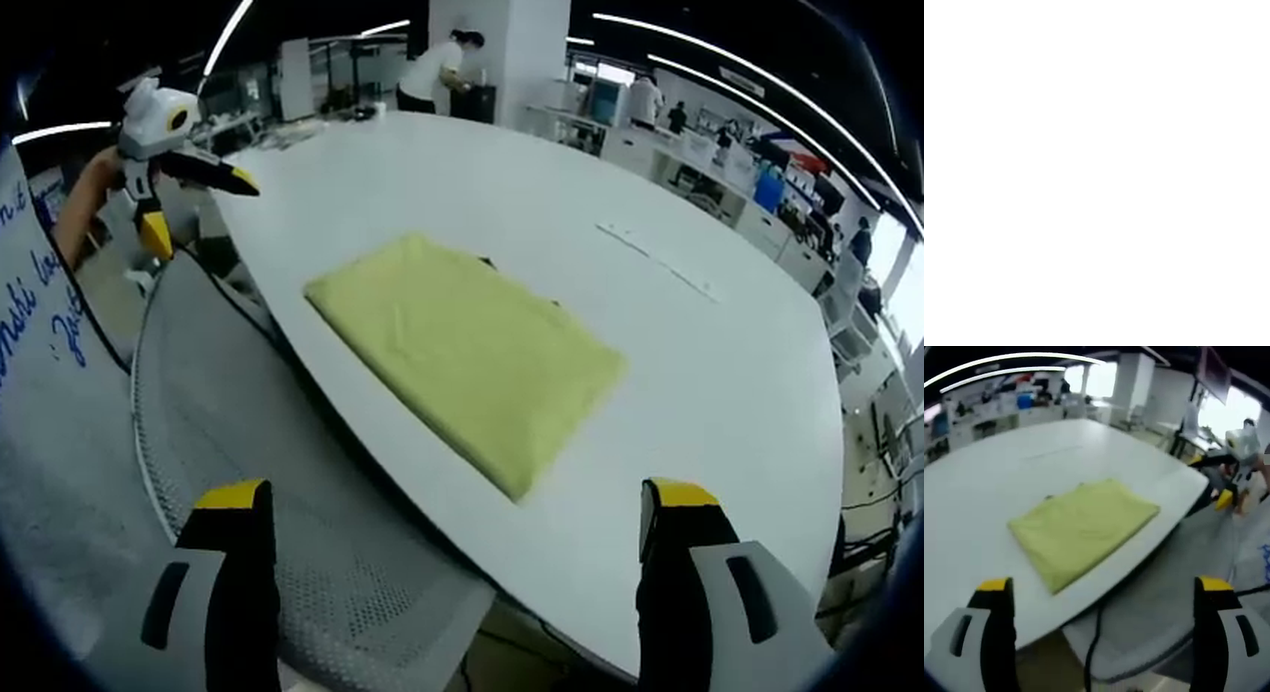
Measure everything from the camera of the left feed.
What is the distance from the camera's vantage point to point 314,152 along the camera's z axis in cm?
90.3

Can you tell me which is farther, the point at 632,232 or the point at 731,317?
the point at 632,232

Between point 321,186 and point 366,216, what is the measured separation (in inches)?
9.96

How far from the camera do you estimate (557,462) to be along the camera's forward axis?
0.268 m

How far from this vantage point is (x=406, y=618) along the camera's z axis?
0.169 metres

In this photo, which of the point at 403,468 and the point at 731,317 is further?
the point at 731,317

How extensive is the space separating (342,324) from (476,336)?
15.7 centimetres

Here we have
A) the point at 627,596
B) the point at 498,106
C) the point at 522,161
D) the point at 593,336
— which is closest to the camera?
the point at 627,596

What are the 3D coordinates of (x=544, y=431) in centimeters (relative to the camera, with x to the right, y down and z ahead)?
(7.8, 8.0, 28.6)

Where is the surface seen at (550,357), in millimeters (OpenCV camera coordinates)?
(99, 12, 346)

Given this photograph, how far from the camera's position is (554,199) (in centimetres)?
64.3

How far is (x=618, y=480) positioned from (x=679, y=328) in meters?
0.270

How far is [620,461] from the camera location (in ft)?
0.880

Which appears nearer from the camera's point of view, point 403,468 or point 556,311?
point 403,468

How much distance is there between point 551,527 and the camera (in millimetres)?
229

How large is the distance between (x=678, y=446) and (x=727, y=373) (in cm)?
17.8

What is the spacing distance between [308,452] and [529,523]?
209 mm

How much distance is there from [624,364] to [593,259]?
221 mm

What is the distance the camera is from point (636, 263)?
1.630 feet

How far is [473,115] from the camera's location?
7.482ft

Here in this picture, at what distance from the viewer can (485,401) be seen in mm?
306

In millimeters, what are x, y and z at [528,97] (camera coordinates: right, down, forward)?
(639, -2363, 2302)

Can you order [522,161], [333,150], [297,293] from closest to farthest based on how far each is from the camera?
[297,293]
[522,161]
[333,150]
